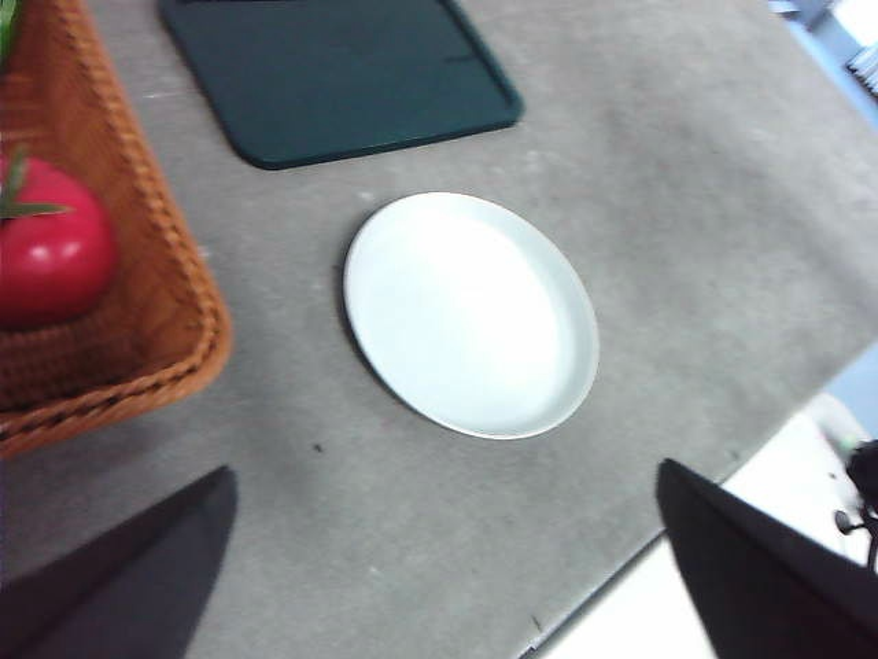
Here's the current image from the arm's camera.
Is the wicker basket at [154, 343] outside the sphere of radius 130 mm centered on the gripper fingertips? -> yes
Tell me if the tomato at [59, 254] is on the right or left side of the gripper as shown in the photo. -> left
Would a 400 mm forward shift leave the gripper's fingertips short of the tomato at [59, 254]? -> no
